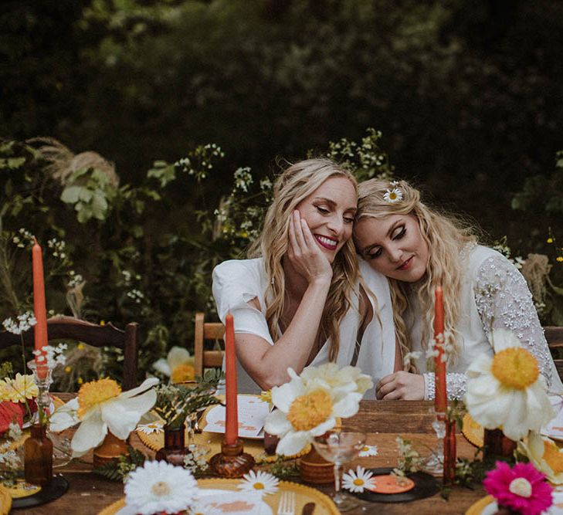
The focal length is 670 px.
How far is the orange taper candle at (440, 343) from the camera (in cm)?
126.2
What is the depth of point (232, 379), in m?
1.317
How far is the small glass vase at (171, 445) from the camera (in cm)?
141.1
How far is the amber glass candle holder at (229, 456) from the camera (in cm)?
139.8
